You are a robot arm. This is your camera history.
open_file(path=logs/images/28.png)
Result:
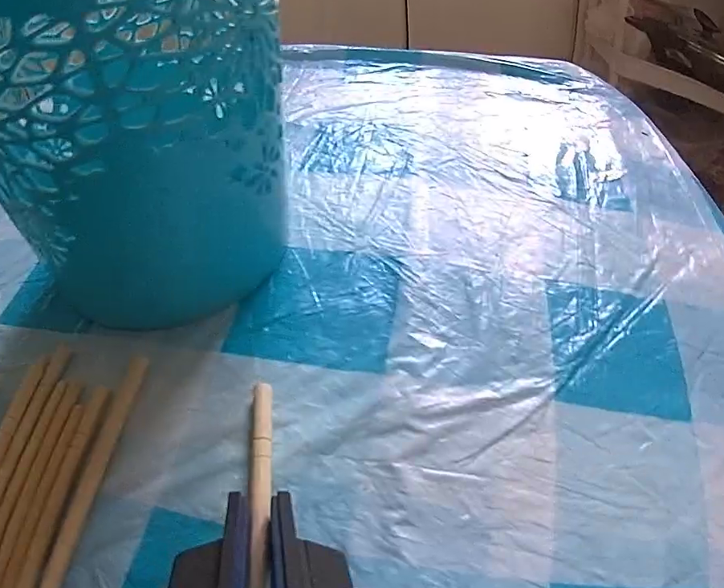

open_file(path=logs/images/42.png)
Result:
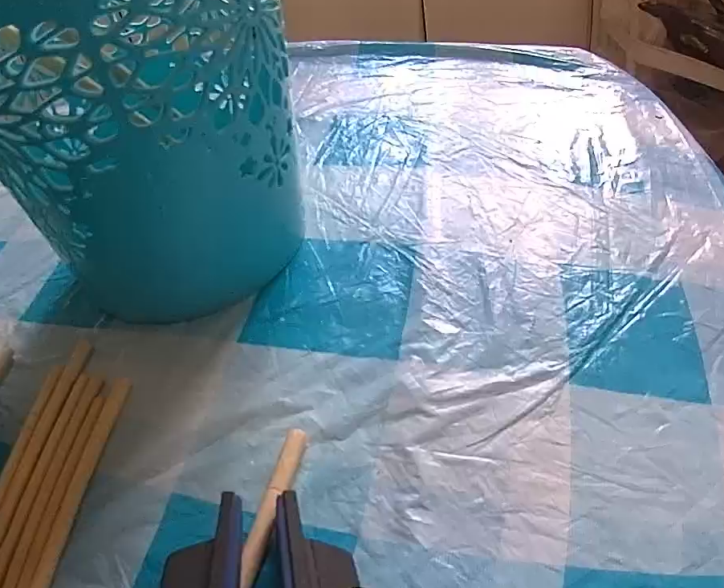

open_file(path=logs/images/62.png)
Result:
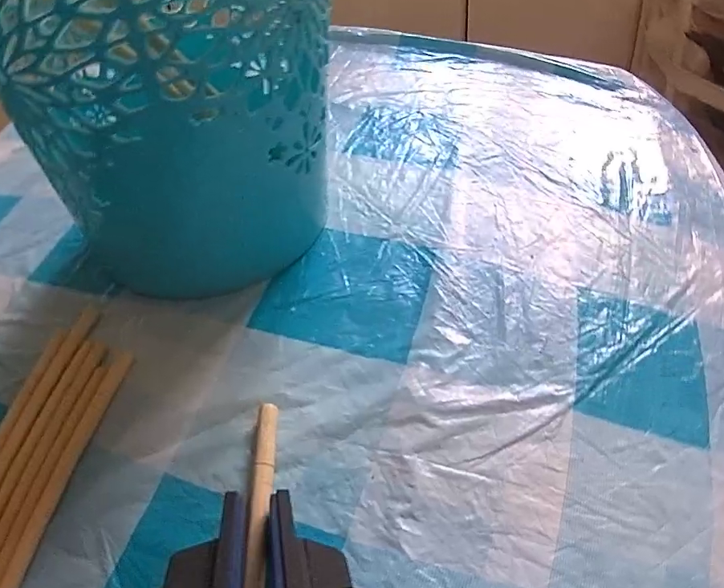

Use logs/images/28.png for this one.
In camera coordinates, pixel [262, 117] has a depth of 0.144 metres.
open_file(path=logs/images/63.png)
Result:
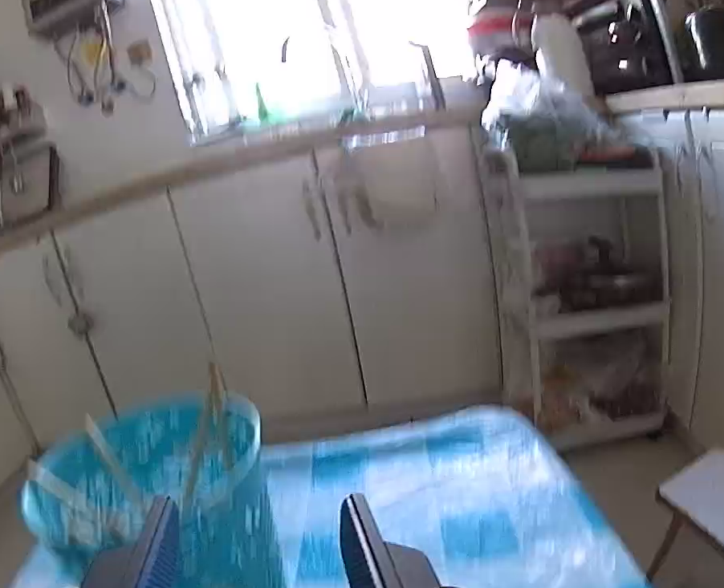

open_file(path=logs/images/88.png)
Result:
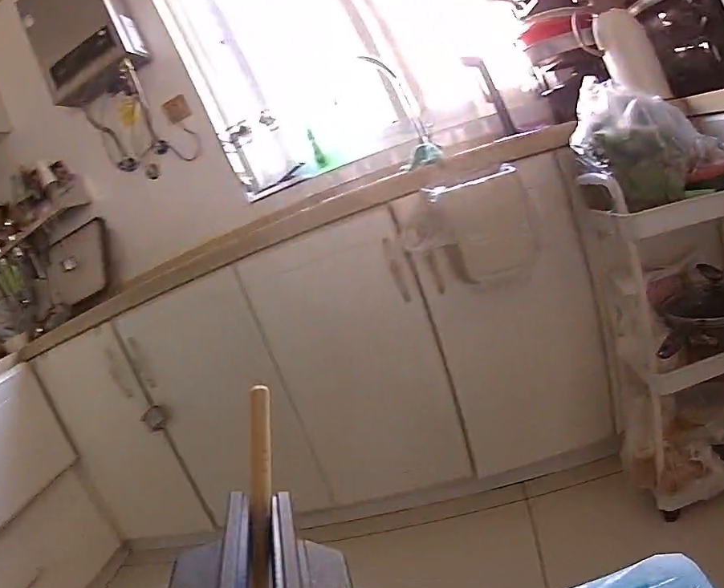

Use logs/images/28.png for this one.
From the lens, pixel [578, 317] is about 0.170 metres away.
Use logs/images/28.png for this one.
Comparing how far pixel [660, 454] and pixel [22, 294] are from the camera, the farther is pixel [22, 294].
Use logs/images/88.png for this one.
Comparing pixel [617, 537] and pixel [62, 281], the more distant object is pixel [62, 281].
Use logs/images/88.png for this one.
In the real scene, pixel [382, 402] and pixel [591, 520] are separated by 0.558 metres, point to point.
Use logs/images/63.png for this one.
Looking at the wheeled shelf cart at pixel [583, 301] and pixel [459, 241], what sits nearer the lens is the wheeled shelf cart at pixel [583, 301].
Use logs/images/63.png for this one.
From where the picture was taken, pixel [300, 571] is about 0.324 metres away.
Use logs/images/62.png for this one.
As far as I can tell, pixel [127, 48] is 0.096 metres from the camera.
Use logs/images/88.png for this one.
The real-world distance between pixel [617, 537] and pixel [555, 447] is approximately 0.282 metres.
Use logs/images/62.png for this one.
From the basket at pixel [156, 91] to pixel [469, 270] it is 0.122 metres.
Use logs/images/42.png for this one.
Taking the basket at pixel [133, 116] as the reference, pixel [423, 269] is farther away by 0.071 metres.
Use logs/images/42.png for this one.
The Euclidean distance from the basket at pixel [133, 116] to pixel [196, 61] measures 0.022 metres.
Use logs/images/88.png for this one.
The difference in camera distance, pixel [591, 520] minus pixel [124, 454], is -0.294 metres.
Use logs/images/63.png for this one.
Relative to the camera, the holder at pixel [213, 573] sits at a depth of 0.184 metres.
